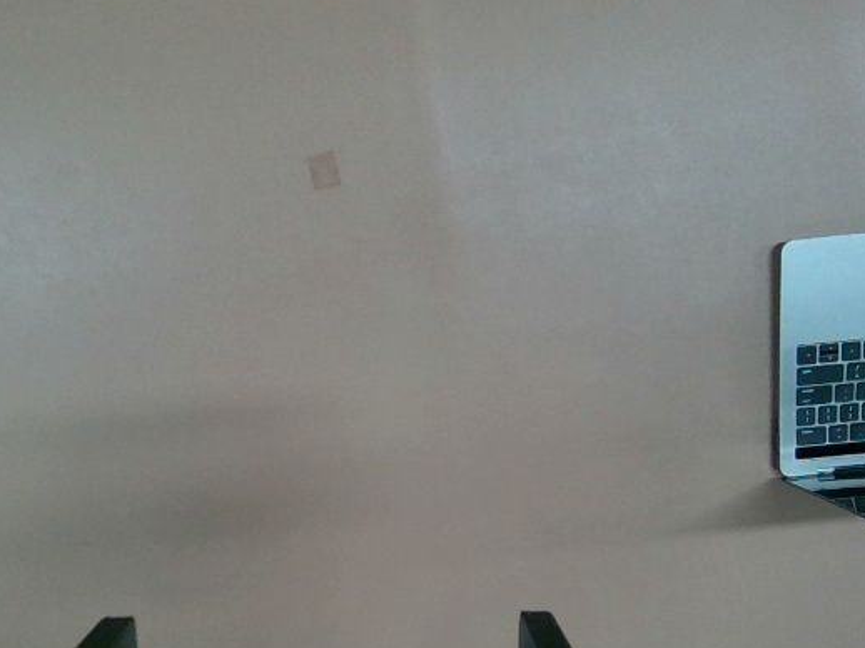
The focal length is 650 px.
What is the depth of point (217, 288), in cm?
56.9
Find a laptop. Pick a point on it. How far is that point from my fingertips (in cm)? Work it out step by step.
Where the fingertips would meet: pixel (331, 626), depth ≈ 16.4 cm
Laptop: pixel (840, 281), depth ≈ 54.8 cm
Forward = object depth - fingertip depth = 54.8 - 16.4 = 38.4 cm
Right of the fingertips ≈ 41.1 cm
Down from the fingertips ≈ -14.8 cm
Distance = √(forward² + right² + down²) = √(38.4² + 41.1² + (-14.8)²) = 58.2 cm
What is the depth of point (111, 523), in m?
0.612
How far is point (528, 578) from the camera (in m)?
0.609
